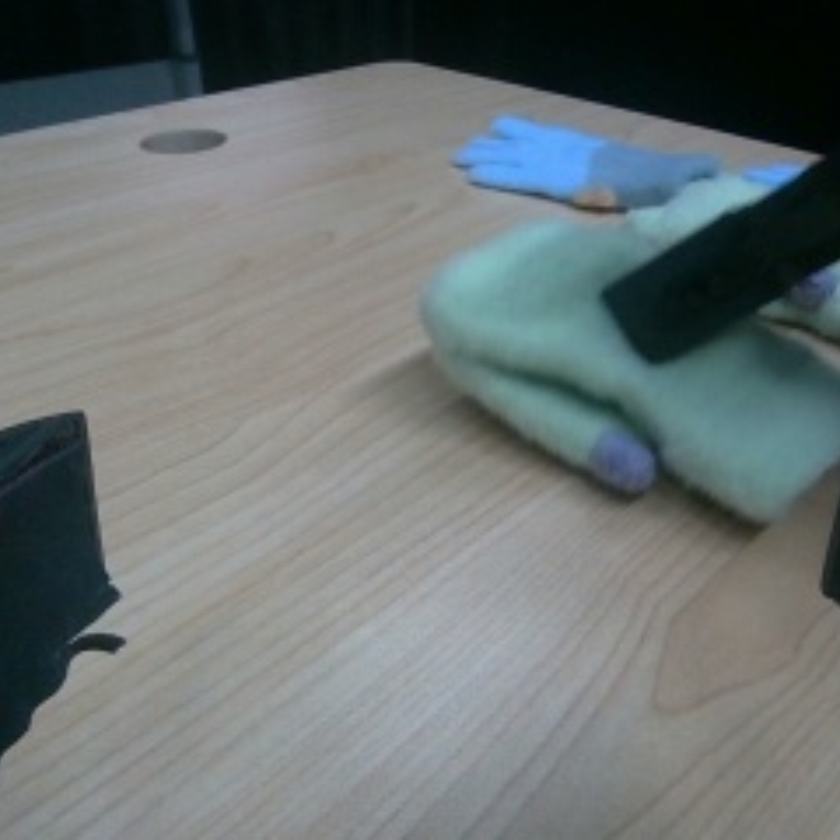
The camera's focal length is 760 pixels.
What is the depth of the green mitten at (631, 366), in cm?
18.9
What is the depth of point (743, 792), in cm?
13.2
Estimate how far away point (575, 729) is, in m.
0.141
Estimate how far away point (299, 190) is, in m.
0.374
